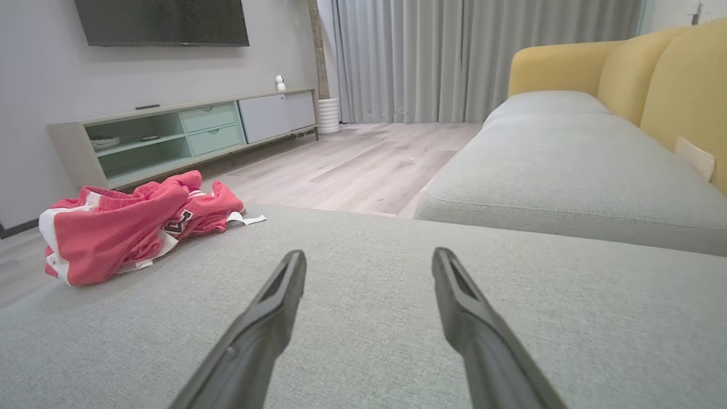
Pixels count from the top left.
**Question:** Is distance camera to the surface at <696, 87> smaller than 1 ft? Reply YES or NO.
**Answer:** NO.

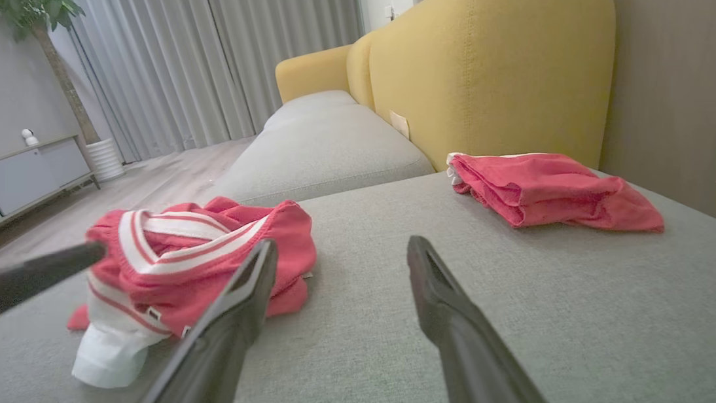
**Question:** Is distance camera to the surface at <486, 377> smaller than 0.1 ft? Reply YES or NO.
**Answer:** NO.

